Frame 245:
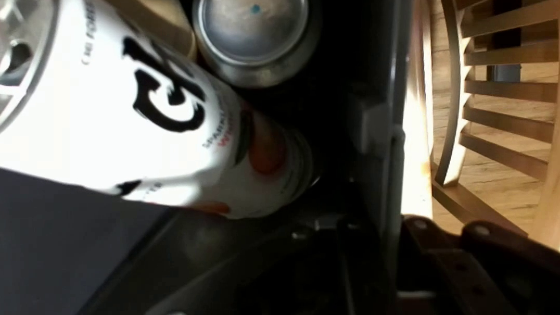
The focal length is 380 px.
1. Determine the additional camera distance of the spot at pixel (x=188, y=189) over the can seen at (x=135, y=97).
0.038 meters.
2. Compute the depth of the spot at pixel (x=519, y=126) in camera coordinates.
0.492 meters.
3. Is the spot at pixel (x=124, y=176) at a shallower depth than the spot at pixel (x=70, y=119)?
No.
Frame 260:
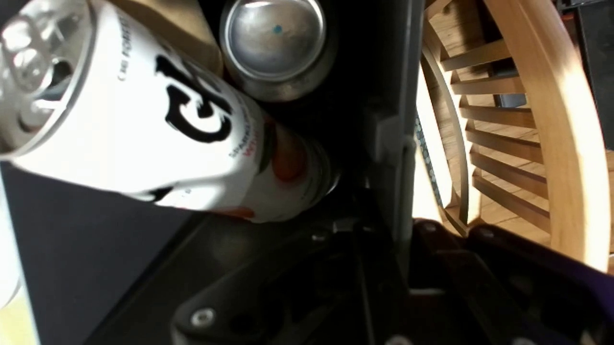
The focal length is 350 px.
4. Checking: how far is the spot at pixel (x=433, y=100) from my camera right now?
0.780 meters.
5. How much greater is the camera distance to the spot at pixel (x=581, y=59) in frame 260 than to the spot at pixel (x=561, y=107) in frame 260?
0.111 meters.
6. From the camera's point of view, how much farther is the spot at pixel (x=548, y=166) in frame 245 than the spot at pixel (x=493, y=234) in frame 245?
0.307 meters.
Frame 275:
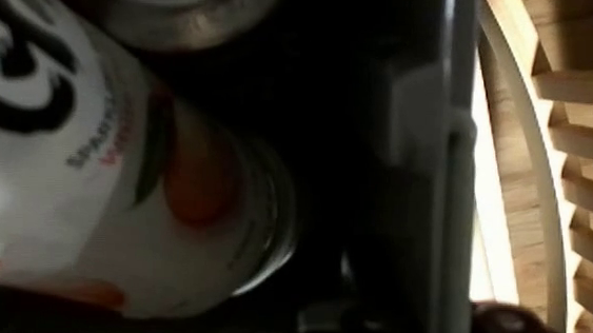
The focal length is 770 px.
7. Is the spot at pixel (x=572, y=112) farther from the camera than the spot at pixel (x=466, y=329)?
Yes.
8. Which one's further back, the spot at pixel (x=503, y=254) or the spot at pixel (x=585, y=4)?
The spot at pixel (x=585, y=4).
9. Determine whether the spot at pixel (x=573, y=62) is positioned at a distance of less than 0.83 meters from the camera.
No.
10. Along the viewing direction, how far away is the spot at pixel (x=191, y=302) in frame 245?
0.090 meters.
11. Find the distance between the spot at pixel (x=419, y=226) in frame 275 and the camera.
0.124 meters.
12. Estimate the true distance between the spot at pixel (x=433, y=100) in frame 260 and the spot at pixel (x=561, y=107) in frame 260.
0.444 meters.
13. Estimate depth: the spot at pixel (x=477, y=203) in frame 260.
0.697 meters.
